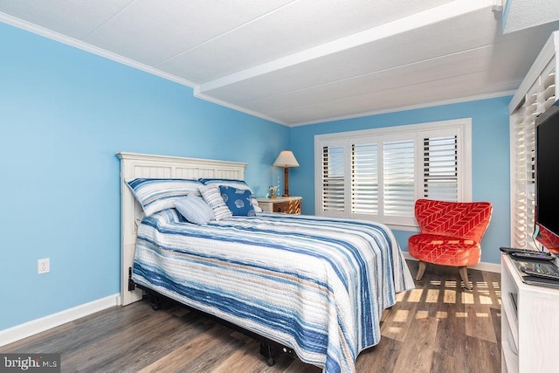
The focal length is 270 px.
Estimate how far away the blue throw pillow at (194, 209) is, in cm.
246.1
